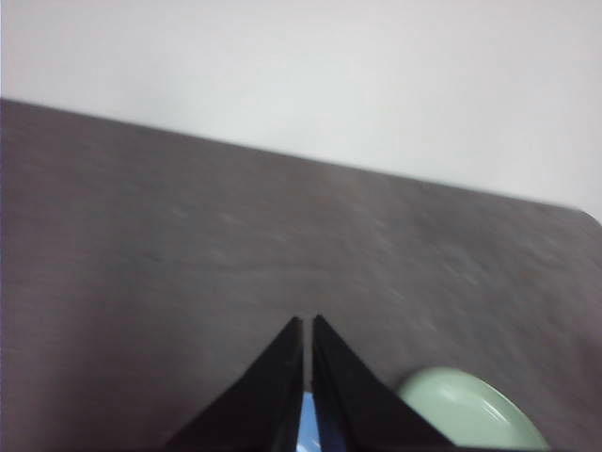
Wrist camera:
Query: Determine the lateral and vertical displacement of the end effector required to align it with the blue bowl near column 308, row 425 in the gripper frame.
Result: left: 0.001 m and down: 0.252 m
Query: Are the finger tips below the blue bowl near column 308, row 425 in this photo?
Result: no
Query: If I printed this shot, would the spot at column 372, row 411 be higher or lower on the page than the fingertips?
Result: lower
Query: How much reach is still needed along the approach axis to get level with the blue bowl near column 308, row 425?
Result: 0.214 m
